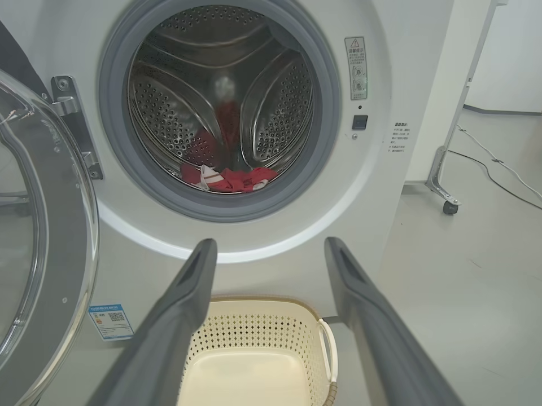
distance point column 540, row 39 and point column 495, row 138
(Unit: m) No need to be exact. 1.2 meters
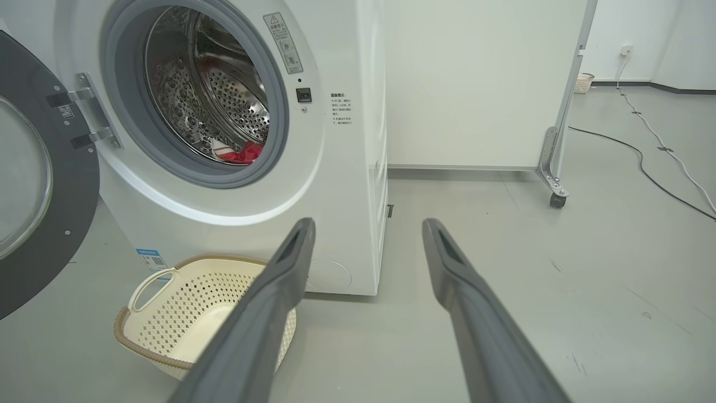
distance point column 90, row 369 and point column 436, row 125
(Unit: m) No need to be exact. 1.1 meters
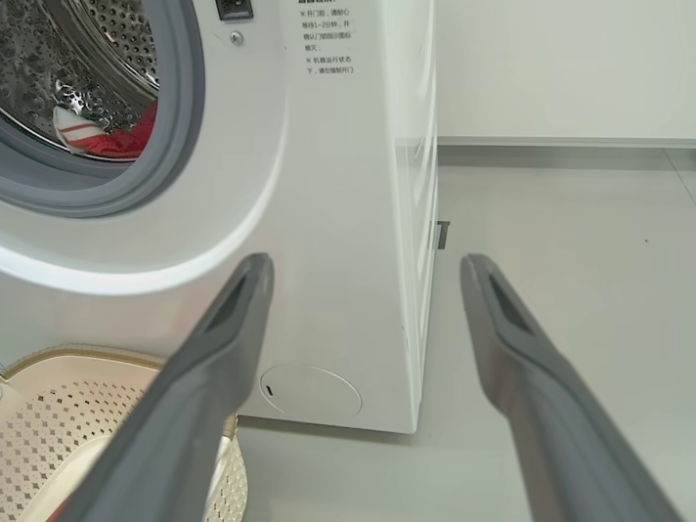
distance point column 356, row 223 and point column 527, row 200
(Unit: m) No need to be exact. 0.6 meters
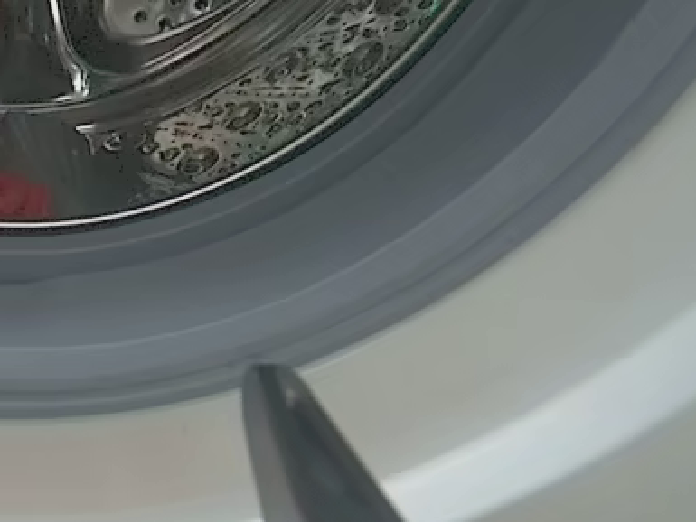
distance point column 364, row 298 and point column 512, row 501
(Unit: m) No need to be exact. 0.1 meters
